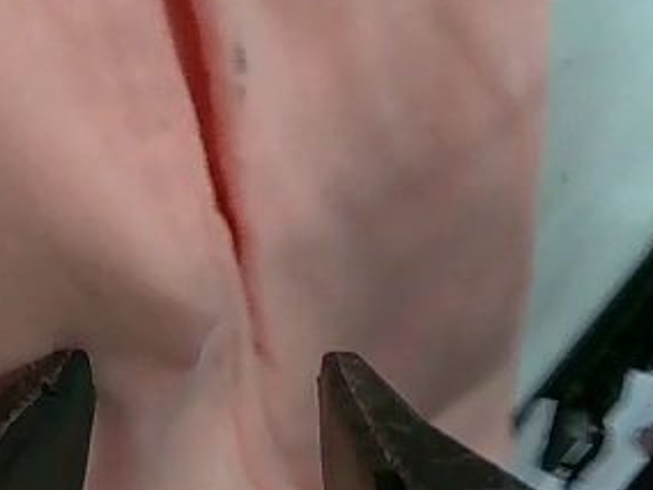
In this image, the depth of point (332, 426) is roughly 5.0 inches.
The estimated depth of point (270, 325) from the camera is 7.0 inches.
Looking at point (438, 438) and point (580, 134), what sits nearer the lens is point (438, 438).
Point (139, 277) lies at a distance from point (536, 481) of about 13.6 inches.
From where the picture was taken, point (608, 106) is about 12.1 inches away.
